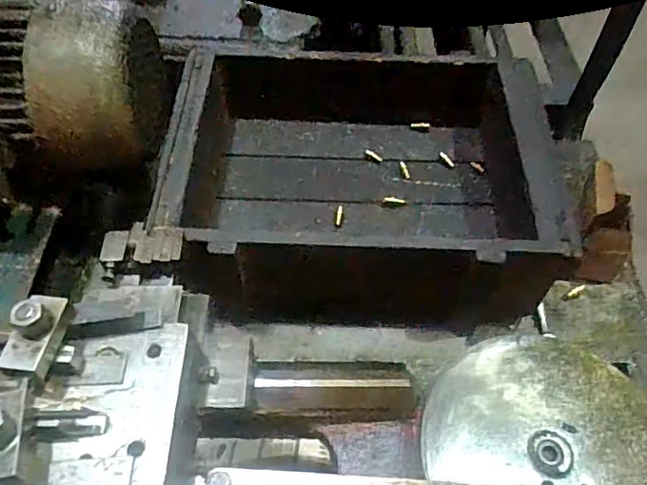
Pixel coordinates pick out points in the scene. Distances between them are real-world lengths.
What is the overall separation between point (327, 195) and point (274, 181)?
71 mm

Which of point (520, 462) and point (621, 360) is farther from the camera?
point (621, 360)

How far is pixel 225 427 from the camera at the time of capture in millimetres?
450

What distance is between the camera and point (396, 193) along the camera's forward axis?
2.268 feet

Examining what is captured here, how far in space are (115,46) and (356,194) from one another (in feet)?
1.038

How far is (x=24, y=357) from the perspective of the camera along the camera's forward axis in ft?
1.185

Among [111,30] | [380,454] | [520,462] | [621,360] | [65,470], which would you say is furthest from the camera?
[621,360]

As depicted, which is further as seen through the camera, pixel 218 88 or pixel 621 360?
pixel 218 88

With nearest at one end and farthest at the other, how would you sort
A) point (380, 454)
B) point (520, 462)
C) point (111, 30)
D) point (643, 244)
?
point (520, 462) → point (380, 454) → point (111, 30) → point (643, 244)

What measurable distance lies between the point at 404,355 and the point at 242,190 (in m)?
0.280

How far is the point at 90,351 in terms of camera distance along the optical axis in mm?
398

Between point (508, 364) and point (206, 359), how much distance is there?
0.790ft

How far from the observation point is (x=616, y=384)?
0.444 m

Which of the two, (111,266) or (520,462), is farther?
(111,266)

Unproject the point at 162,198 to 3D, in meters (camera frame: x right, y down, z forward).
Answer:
(-0.161, -0.044, 0.563)

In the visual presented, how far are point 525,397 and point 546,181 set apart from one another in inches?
9.01

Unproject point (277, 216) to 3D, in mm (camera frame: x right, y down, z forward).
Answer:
(-56, -32, 684)

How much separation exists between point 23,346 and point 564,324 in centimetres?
54.7

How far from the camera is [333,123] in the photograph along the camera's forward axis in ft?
2.525

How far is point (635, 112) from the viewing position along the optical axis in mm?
1806

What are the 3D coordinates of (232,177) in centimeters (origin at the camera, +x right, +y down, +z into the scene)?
(-11.4, -8.2, 70.7)

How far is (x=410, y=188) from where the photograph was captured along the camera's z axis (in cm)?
69.4

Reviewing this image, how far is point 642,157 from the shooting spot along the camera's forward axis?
1752 millimetres
